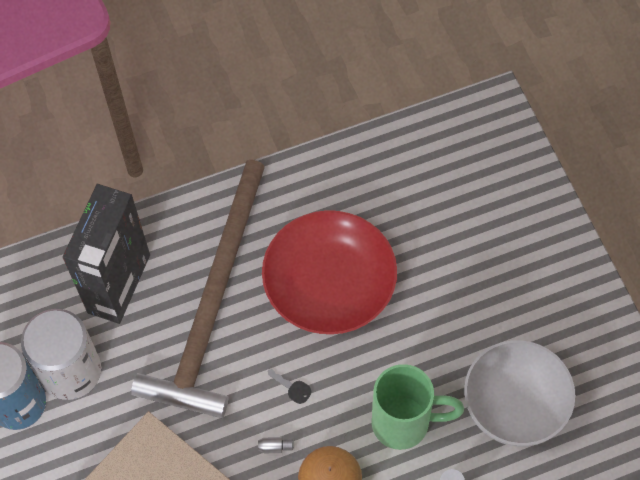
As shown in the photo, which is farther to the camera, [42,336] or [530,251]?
[530,251]

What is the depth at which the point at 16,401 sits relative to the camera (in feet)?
5.026

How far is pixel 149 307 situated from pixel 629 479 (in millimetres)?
600

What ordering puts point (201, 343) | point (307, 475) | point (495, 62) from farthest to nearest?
1. point (495, 62)
2. point (201, 343)
3. point (307, 475)

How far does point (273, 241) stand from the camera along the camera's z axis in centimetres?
167.8

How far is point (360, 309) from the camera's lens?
1661 mm

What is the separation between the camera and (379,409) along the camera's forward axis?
59.29 inches

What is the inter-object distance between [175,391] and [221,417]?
6.1 cm

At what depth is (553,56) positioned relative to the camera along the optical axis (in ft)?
8.353

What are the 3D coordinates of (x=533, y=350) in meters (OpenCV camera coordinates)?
(0.249, 0.129, 1.609)

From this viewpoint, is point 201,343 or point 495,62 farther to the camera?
point 495,62

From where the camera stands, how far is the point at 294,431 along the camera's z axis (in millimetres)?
1607

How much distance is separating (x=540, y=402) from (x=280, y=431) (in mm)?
305

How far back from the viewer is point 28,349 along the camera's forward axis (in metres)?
1.537

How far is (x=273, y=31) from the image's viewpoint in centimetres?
257.8

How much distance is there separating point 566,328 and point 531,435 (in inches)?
5.76

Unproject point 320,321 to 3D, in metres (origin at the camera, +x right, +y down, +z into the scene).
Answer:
(0.001, 0.097, 1.653)
